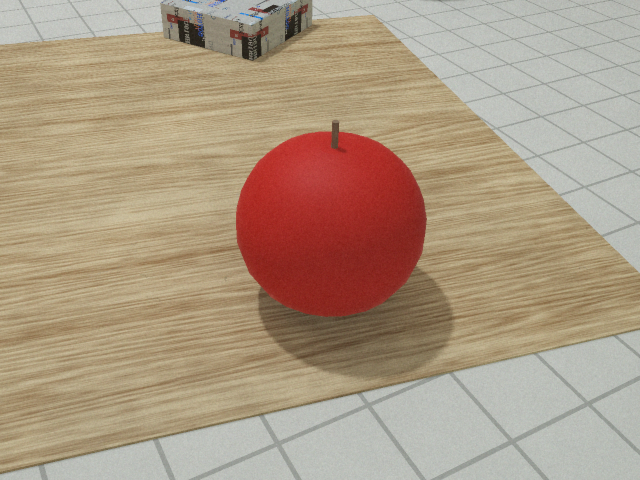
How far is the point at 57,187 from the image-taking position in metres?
0.344

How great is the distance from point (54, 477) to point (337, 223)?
0.120 meters

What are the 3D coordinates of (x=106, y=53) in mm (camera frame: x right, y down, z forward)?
(-146, -128, 476)

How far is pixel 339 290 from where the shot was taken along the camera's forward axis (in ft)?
0.794

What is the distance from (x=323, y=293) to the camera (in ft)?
0.796

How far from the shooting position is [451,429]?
0.236 meters

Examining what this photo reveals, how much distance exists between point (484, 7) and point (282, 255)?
420mm

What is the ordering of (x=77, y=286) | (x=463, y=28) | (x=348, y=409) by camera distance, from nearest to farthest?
1. (x=348, y=409)
2. (x=77, y=286)
3. (x=463, y=28)

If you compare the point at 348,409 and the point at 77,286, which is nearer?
the point at 348,409

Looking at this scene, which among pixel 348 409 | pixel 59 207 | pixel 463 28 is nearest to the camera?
pixel 348 409

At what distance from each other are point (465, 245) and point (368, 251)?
94mm

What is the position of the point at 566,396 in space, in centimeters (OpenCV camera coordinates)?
(8.8, 5.6, 24.9)

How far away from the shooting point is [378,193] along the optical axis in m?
0.238

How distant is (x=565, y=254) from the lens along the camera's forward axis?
31.3 cm

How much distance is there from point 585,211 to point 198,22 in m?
0.288

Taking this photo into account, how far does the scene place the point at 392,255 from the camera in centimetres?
24.2

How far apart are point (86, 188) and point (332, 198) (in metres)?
0.163

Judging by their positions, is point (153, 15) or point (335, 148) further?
point (153, 15)

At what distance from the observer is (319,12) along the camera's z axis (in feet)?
1.825

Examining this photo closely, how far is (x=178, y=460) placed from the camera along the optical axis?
223mm

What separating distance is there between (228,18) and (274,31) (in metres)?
0.036

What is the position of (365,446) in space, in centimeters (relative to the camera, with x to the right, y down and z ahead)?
(1.5, 6.8, 22.9)
